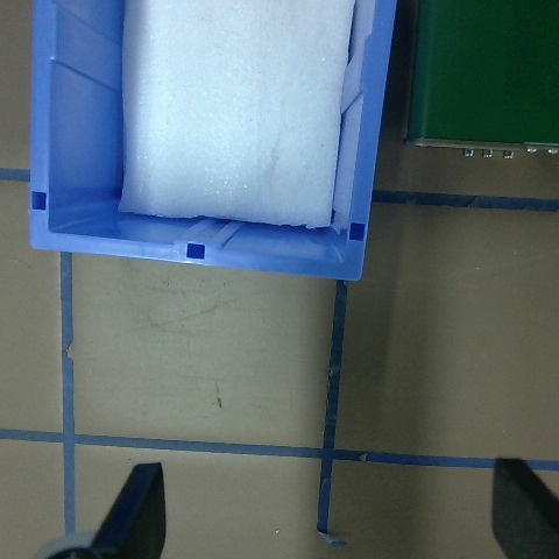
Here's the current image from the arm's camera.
Question: Which way, and how far, should the hand shift sideways to be centered on the white foam near (234, 80) (centimeters)? A rough figure will do.
Answer: left 5 cm

Question: how far in front of the tool tip is the white foam near (234, 80), along the approach
Answer in centimeters. A rough figure will do.
Answer: roughly 26 cm

Question: According to the camera on the gripper, do we move up or down to point at the white foam near (234, 80)?
Answer: up

